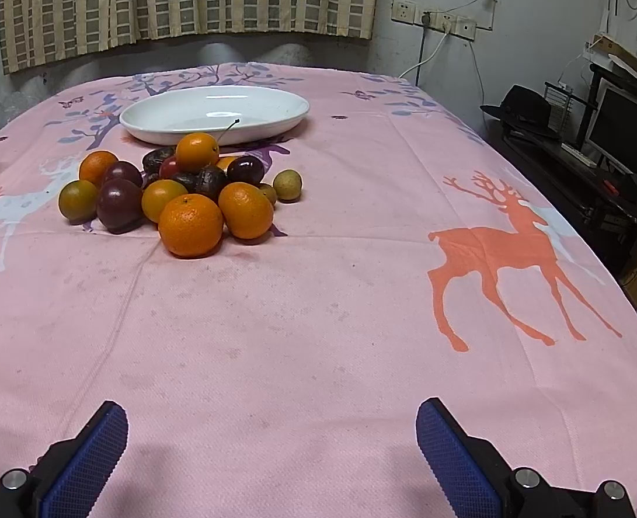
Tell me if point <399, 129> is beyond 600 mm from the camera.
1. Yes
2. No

2

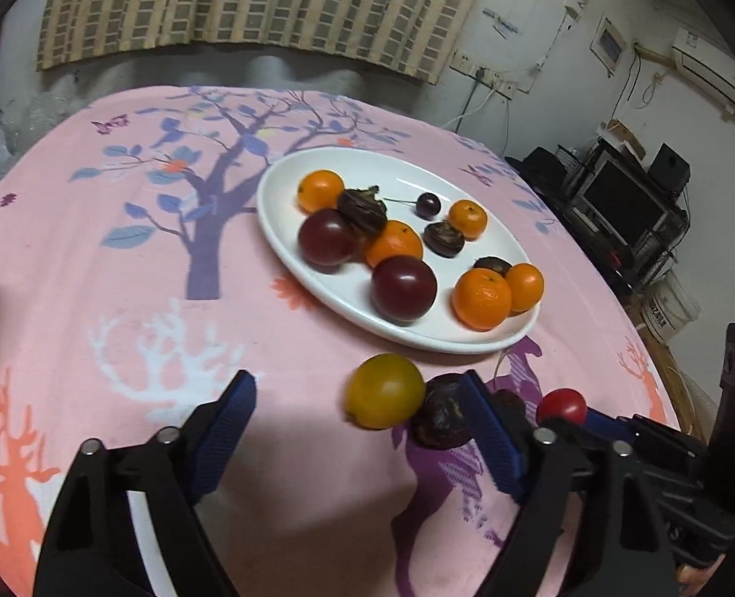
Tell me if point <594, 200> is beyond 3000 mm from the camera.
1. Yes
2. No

2

